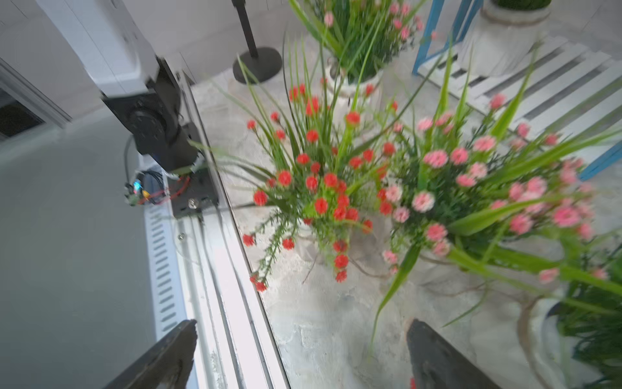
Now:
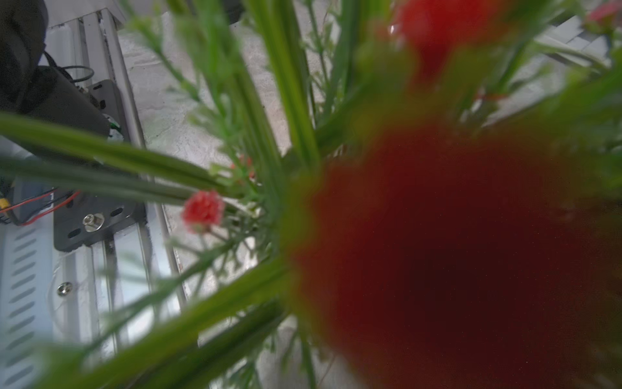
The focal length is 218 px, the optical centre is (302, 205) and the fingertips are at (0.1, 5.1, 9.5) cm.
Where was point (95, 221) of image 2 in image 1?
[194, 202]
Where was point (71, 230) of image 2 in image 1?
[181, 207]
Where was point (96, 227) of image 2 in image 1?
[194, 206]
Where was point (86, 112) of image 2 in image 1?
[189, 145]
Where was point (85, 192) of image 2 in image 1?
[186, 188]
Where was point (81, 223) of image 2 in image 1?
[187, 203]
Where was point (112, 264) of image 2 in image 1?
[202, 226]
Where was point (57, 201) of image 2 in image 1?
[171, 194]
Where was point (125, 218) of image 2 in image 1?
[209, 202]
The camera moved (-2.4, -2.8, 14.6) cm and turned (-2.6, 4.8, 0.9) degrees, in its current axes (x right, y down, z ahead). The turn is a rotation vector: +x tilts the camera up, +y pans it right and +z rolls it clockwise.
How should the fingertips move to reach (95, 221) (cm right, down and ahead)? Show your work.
Same point in image 1: (194, 202)
Lens distortion: small
Corrected for the turn = (194, 202) rotated by (2.6, -4.8, -0.9) degrees = (170, 194)
Disparity in x = 170 - 95 = 75 px
Pixels from centre = 170 - 302 = -132 px
Depth = (focal length * move right - pixels from centre * move ahead) / disparity = (218 * (-2.4) - (-132) * 14.6) / 75 = (-523.2 - (-1927.2)) / 75 = 1404 / 75 = 18.7 cm
Right of the camera: about -17.8 cm
Down from the camera: about 1.2 cm
Offset = (right, down, depth) - fingertips = (-17.8, 1.2, 18.7) - (0.1, 5.1, 9.5) = (-17.9, -3.9, 9.2) cm
If I closed now, would that point be between the fingertips? no
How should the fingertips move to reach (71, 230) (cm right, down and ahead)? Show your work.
Same point in image 1: (181, 207)
Lens distortion: small
Corrected for the turn = (181, 207) rotated by (2.6, -4.8, -0.9) degrees = (156, 199)
Disparity in x = 156 - 71 = 85 px
Pixels from centre = 156 - 302 = -146 px
Depth = (focal length * move right - pixels from centre * move ahead) / disparity = (218 * (-2.4) - (-146) * 14.6) / 85 = (-523.2 - (-2131.6)) / 85 = 1608.4 / 85 = 18.9 cm
Right of the camera: about -20.0 cm
Down from the camera: about 2.0 cm
Offset = (right, down, depth) - fingertips = (-20.0, 2.0, 18.9) - (0.1, 5.1, 9.5) = (-20.1, -3.1, 9.4) cm
If I closed now, would that point be between the fingertips? no
